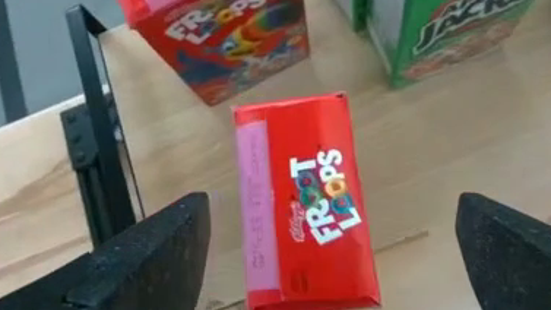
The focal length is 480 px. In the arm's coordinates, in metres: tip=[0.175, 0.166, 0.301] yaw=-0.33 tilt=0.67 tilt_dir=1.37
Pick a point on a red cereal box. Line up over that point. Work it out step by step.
Red cereal box: pixel (306, 227)
Spot straight below the gripper: (338, 231)
Offset right in the picture ~ -0.010 m
Offset up in the picture ~ 0.002 m
Picture right, in the arm's axes = (cos(yaw), sin(yaw)) = (cos(-0.33), sin(-0.33)) = (0.946, -0.324)
Picture up, in the arm's axes = (-sin(yaw), cos(yaw)) = (0.324, 0.946)
Move = offset right * picture right + offset up * picture up = -0.010 * (0.946, -0.324) + 0.002 * (0.324, 0.946) = (-0.009, 0.005) m
New position = tip + move = (0.175, 0.166) + (-0.009, 0.005) = (0.166, 0.171) m
Distance to move = sqrt((-0.009)**2 + 0.005**2) = 0.010 m
Already lined up (within 0.02 m)? 0.010 < 0.02, so yes
